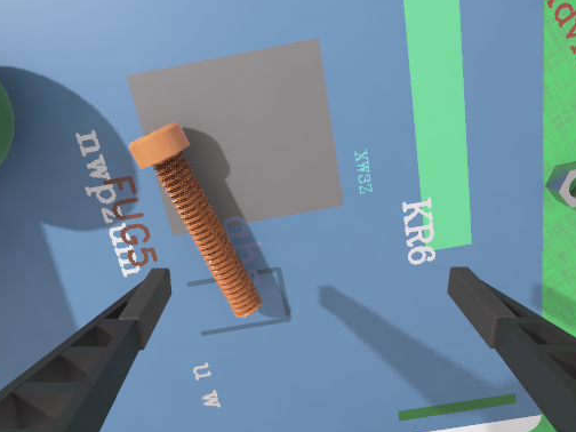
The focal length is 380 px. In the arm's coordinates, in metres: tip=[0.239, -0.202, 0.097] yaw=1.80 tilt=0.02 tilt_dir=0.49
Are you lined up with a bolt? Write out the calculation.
Bolt: pixel (197, 214)
Going straight down, the gripper lands at: (299, 213)
Offset right in the picture ≈ -0.049 m
Offset up in the picture ≈ 0.006 m
Picture right, in the arm's axes = (cos(yaw), sin(yaw)) = (cos(1.80), sin(1.80)) = (-0.227, 0.974)
Picture up, in the arm's axes = (-sin(yaw), cos(yaw)) = (-0.974, -0.227)
Move = offset right × picture right + offset up × picture up = -0.049 × (-0.227, 0.974) + 0.006 × (-0.974, -0.227) = (0.005, -0.049) m
Target = tip + move = (0.239, -0.202) + (0.005, -0.049) = (0.244, -0.251) m
Distance to move = √(0.005² + (-0.049)²) = 0.049 m
Lined up (within 0.02 m)? 0.049 ≥ 0.02, so no
